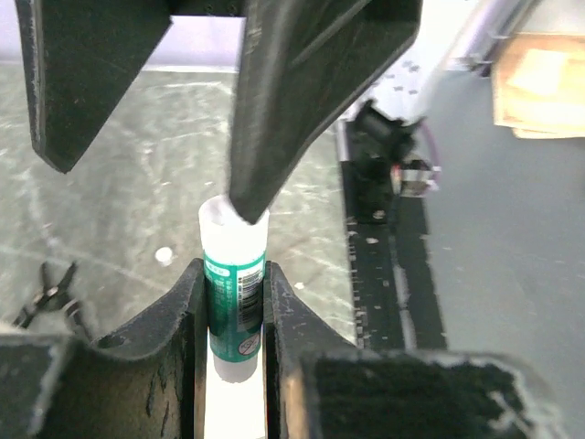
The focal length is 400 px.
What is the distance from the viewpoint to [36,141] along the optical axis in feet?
0.358

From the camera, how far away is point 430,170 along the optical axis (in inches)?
26.27

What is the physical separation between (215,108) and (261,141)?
0.662 m

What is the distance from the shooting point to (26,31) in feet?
0.339

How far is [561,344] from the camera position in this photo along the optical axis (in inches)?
21.87

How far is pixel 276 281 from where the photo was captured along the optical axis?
11.8 centimetres

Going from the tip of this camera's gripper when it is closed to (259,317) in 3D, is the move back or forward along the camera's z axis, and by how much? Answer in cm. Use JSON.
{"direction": "back", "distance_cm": 5.8}

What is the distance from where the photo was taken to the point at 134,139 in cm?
65.3

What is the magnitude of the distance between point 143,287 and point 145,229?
9.2 cm

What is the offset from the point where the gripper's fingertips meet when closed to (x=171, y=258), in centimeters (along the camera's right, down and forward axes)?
(-15.5, 3.8, 40.8)

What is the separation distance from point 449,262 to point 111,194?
521 mm

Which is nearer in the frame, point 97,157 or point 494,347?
point 494,347

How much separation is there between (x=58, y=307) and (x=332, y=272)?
0.379 m

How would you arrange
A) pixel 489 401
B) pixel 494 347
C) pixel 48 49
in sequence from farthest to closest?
pixel 494 347 → pixel 48 49 → pixel 489 401

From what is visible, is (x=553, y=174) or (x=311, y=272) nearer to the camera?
(x=311, y=272)

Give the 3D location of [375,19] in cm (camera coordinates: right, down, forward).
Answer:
(2.4, -5.8, 11.7)

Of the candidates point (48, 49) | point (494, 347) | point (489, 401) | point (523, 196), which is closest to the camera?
point (489, 401)

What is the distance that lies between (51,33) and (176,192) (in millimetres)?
519

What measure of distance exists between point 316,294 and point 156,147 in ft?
1.178

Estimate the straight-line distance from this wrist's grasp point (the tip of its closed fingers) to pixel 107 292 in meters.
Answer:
0.449

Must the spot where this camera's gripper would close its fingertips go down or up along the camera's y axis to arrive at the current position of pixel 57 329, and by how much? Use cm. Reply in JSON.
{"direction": "down", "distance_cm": 12.7}

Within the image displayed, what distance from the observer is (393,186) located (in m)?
0.649

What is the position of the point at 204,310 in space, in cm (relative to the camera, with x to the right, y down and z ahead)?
(-2.1, 2.2, 9.4)

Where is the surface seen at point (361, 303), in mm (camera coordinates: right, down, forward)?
(94, 115, 554)

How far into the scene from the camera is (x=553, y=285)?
59.8 centimetres

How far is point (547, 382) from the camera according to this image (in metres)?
0.527

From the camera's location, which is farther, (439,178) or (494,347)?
(439,178)
